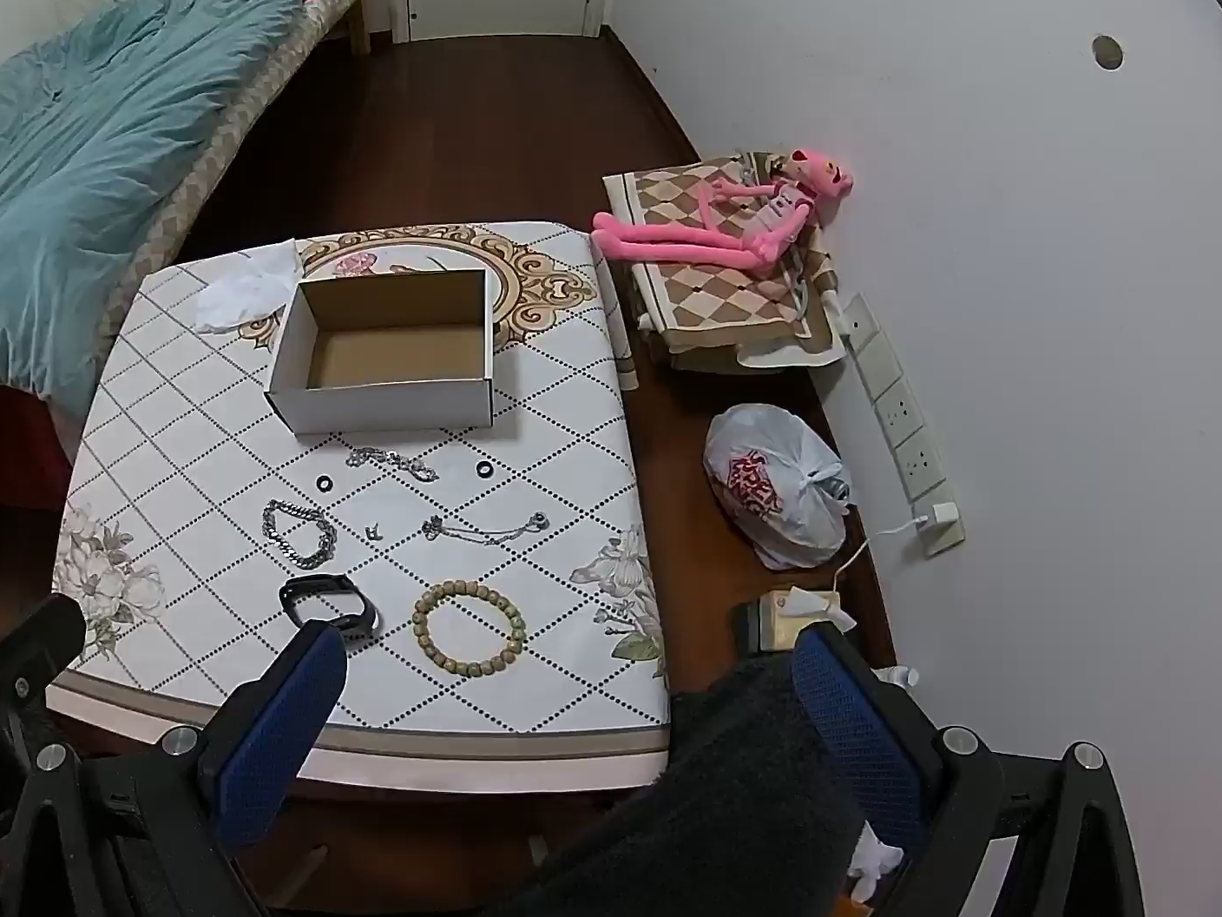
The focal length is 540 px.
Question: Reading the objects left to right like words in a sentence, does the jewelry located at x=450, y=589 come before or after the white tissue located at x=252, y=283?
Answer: After.

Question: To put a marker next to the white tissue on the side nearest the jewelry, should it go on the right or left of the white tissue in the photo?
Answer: Right.

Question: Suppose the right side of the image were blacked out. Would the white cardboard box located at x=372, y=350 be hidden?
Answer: No.

